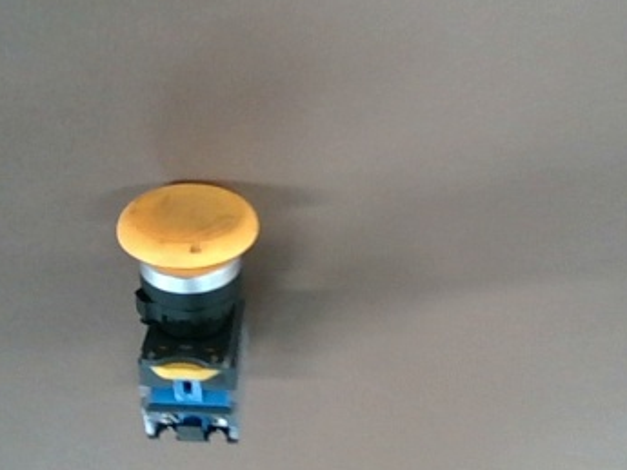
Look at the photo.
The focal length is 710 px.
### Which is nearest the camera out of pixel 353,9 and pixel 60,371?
pixel 353,9

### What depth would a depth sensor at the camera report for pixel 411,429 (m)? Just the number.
0.265

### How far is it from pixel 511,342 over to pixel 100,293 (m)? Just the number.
0.140

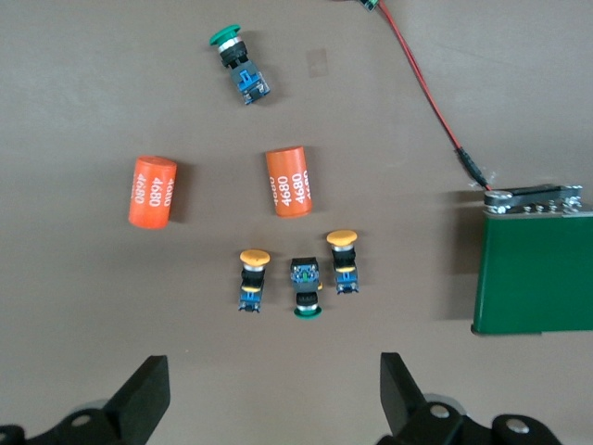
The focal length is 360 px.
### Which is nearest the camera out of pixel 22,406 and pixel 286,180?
pixel 286,180

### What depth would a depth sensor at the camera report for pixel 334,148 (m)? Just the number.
0.446

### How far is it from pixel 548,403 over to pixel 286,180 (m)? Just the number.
0.541

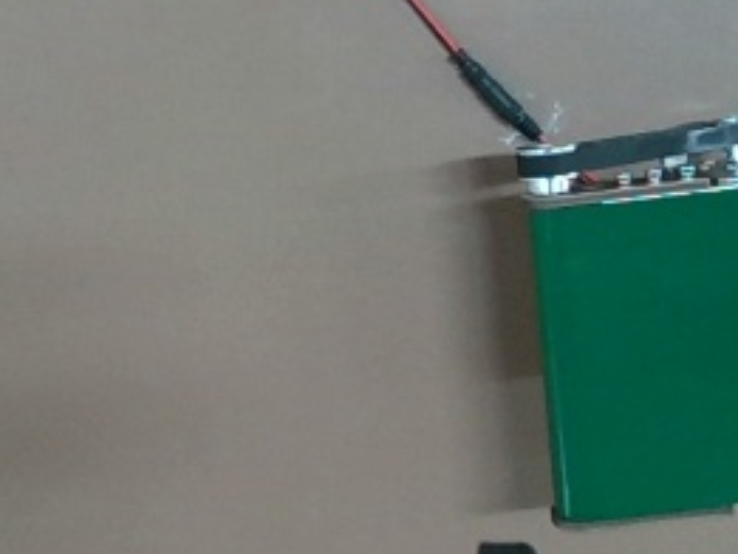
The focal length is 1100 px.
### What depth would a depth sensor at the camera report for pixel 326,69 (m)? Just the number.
0.549

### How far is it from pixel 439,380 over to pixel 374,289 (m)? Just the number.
0.059

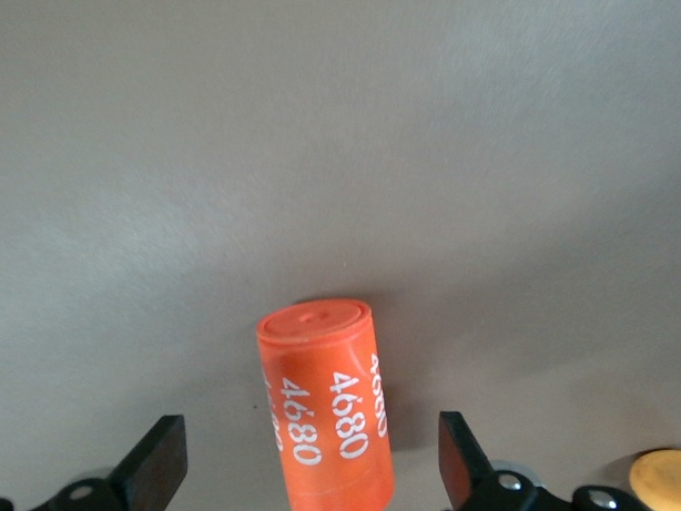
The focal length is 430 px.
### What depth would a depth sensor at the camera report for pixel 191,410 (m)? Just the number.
0.207

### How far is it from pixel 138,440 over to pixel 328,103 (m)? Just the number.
0.186

